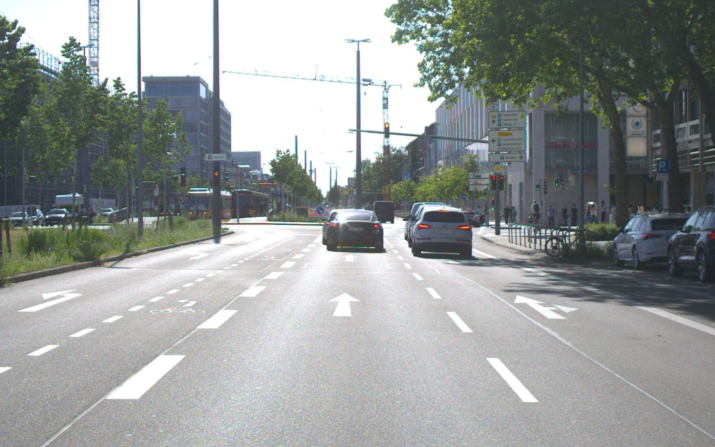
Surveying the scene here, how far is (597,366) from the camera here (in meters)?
13.0

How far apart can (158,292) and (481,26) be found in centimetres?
2506

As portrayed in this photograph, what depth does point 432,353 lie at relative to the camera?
13.7 metres

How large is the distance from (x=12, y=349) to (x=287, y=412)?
15.3ft

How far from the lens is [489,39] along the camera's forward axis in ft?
147

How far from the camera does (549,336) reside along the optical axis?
1575cm

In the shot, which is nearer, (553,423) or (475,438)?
(475,438)

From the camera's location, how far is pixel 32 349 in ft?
44.2

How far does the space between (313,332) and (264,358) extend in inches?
105

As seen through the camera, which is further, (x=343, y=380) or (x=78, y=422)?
(x=343, y=380)

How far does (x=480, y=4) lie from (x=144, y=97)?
41.5ft

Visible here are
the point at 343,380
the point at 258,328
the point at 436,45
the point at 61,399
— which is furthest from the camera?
the point at 436,45

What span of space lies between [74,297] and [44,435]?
12.1m

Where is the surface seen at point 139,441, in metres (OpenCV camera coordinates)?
(-1.36, 1.35, 8.52)

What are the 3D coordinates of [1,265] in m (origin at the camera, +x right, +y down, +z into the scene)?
(-6.23, 0.73, 23.98)

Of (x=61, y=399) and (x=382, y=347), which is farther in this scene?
(x=382, y=347)

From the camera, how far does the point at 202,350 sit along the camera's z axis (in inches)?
535

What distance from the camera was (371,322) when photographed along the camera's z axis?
1724 cm

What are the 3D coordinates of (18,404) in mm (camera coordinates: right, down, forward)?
(-2467, 1309, 9957)

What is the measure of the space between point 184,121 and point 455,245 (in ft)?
64.9

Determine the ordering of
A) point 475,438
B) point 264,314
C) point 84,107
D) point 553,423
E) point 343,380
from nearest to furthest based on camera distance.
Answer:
point 475,438
point 553,423
point 343,380
point 264,314
point 84,107

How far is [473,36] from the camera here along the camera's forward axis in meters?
44.7

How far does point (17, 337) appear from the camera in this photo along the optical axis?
574 inches
